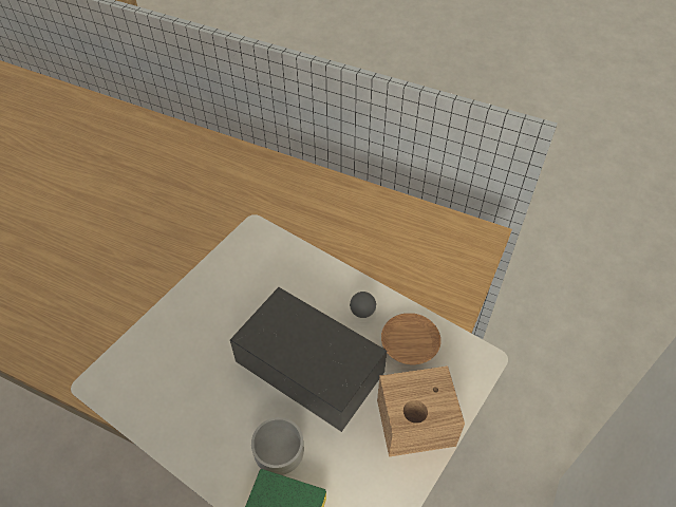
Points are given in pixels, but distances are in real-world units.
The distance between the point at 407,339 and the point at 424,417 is 14.5 cm.
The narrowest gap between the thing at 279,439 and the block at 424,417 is 10.7 cm.
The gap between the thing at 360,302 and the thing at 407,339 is 2.4 cm.
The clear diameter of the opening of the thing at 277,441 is 6.0 cm.
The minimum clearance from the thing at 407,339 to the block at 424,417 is 3.9 cm.
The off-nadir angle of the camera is 38°.
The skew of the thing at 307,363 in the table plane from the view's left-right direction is 35°.
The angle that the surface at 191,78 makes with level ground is 90°.
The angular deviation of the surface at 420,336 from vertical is 90°.
